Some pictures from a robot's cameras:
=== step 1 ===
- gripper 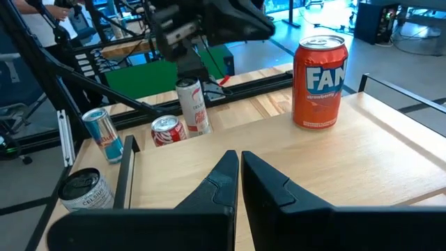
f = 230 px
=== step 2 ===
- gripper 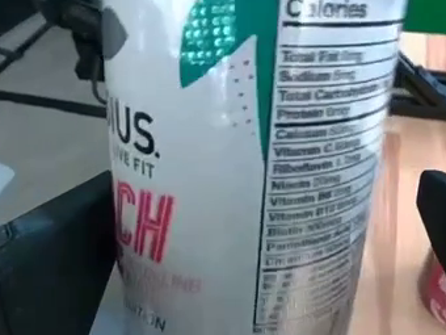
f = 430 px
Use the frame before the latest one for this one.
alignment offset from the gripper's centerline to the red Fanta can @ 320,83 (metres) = 0.110 to the right and 0.005 up
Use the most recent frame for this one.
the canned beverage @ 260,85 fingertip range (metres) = 0.051
